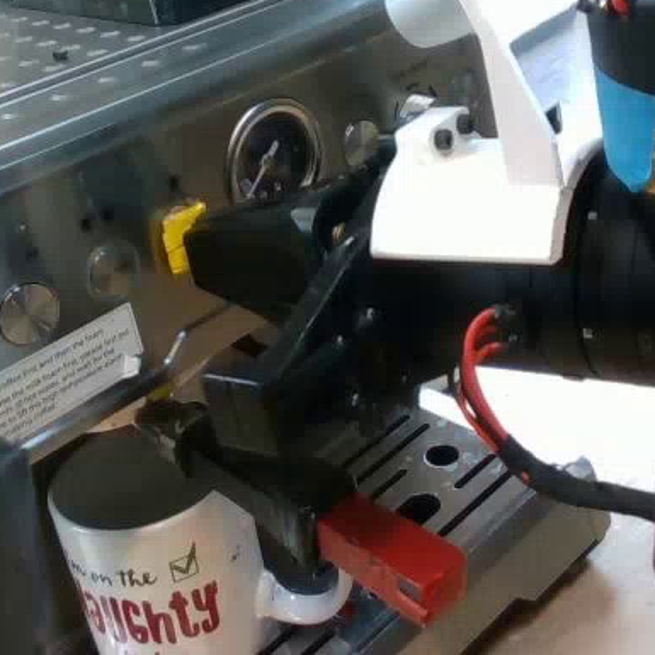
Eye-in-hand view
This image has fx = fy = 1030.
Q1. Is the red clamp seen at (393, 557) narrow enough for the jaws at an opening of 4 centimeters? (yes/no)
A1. yes

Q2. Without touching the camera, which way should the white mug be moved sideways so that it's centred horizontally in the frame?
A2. right

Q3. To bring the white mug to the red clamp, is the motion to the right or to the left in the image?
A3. right

